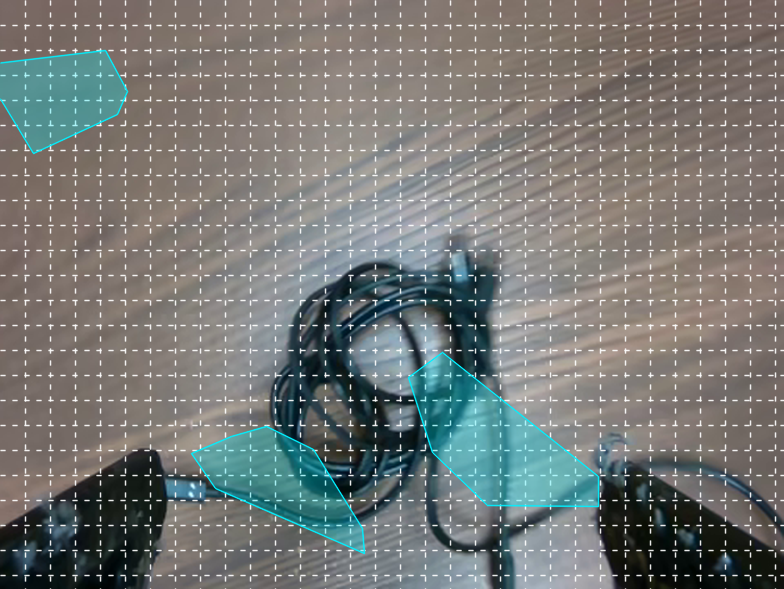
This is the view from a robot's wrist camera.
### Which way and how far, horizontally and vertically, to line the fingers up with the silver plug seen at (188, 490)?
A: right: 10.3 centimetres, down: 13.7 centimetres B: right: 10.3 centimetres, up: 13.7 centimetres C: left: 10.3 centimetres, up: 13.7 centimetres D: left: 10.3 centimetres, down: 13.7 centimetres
D

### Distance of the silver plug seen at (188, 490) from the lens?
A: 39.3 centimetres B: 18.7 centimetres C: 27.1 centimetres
C

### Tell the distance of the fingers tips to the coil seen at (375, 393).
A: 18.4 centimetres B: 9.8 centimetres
A

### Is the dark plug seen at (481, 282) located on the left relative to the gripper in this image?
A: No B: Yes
A

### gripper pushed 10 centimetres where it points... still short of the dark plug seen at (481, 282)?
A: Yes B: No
A

